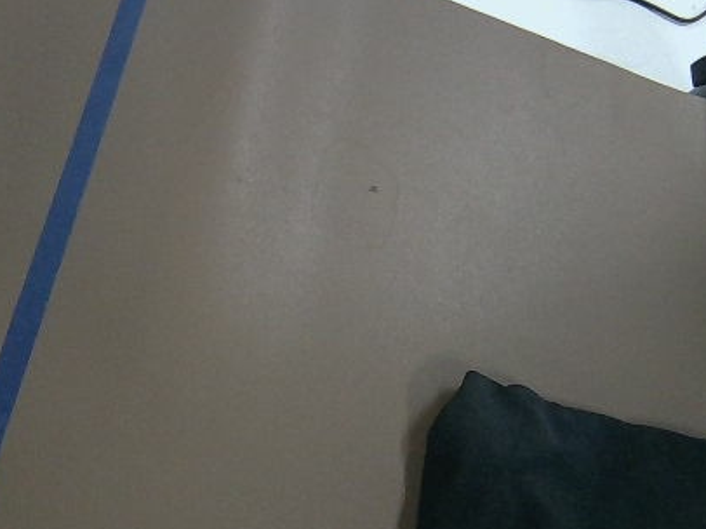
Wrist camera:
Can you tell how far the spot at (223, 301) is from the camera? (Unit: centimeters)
Estimated at 31 cm.
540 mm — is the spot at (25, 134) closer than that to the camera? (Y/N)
Y.
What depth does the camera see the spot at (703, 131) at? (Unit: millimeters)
440 mm, roughly.
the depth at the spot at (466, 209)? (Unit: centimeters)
37 cm.
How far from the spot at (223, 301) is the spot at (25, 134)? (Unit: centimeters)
Approximately 10 cm.
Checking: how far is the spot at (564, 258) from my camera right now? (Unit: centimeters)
It's roughly 38 cm from the lens.
